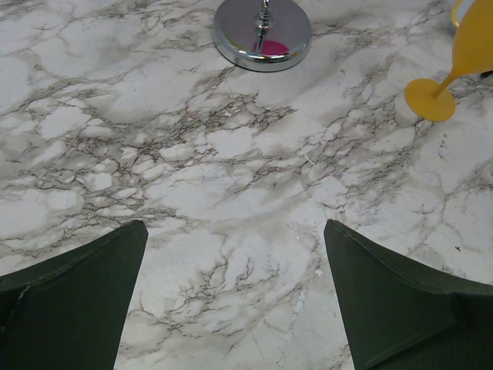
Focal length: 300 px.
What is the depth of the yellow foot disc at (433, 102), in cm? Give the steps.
True size ≈ 7.4 cm
Edges: (406, 88), (453, 112)
Apparent size = √((453 − 406)² + (112 − 88)²) = 53 px
Distance = focal length × true size / apparent size = 300 × 7.4 / 53 = 41.9 cm
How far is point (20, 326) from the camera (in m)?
0.067
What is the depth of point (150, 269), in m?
0.312
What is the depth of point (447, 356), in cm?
6.3
